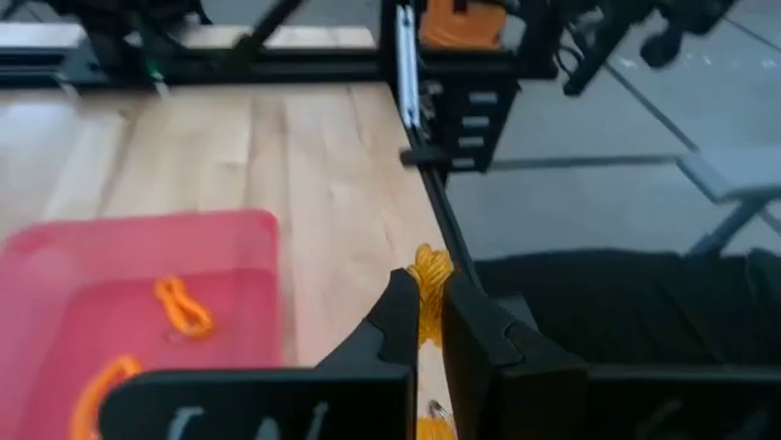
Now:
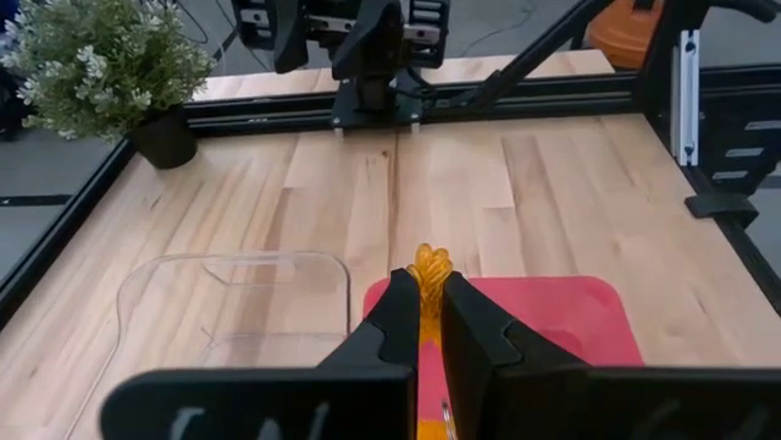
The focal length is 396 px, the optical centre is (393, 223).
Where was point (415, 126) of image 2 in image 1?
[160, 87]
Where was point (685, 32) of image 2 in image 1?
[399, 7]
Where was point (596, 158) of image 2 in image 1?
[335, 119]
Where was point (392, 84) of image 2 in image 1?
[135, 43]
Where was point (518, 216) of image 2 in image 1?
[248, 170]
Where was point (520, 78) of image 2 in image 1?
[265, 42]
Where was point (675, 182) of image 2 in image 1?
[397, 139]
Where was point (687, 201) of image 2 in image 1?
[402, 154]
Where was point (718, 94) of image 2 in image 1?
[443, 69]
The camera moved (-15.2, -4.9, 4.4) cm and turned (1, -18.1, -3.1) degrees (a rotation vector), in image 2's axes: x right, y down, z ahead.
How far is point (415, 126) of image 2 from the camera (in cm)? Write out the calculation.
In image 1: (160, 87)
Lens distortion: small
Corrected for the turn = (160, 87) rotated by (-1, 18.1, 3.1) degrees = (313, 102)
Shift in x = 313 - 415 = -102 px
Pixels from centre = 313 - 393 = -80 px
Depth = (focal length * move right - pixels from centre * move ahead) / shift = (396 * (-15.2) - (-80) * 4.4) / (-102) = (-6019.2 - (-352)) / (-102) = -5667.2 / (-102) = 55.6 cm
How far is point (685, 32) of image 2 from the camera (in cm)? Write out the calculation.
In image 1: (399, 7)
Lens distortion: small
Corrected for the turn = (399, 7) rotated by (-1, 18.1, 3.1) degrees = (541, 7)
Shift in x = 541 - 685 = -144 px
Pixels from centre = 541 - 393 = 148 px
Depth = (focal length * move right - pixels from centre * move ahead) / shift = (396 * (-15.2) - 148 * 4.4) / (-144) = (-6019.2 - 651.2) / (-144) = -6670.4 / (-144) = 46.3 cm
